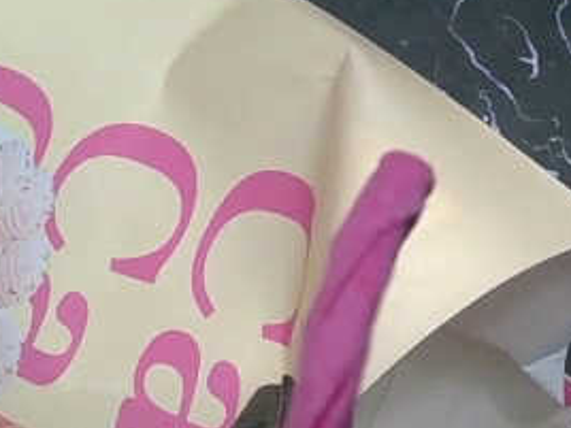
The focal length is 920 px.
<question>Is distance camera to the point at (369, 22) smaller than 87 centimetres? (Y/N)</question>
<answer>Y</answer>
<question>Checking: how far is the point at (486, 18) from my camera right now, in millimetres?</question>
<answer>363 millimetres</answer>
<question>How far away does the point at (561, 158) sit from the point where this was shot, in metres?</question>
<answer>0.348 metres</answer>
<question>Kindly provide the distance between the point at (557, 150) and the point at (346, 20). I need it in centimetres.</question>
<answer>9.5 centimetres</answer>
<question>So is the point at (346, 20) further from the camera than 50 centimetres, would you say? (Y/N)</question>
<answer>N</answer>
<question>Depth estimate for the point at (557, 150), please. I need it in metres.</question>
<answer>0.349 metres</answer>
